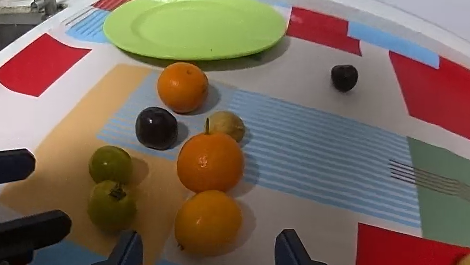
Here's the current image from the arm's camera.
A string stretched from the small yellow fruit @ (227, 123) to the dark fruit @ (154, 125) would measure 4.9 cm.
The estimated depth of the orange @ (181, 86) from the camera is 21.8 cm.
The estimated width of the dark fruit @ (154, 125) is 3.0 cm.
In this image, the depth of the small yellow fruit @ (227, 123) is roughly 20.0 cm.
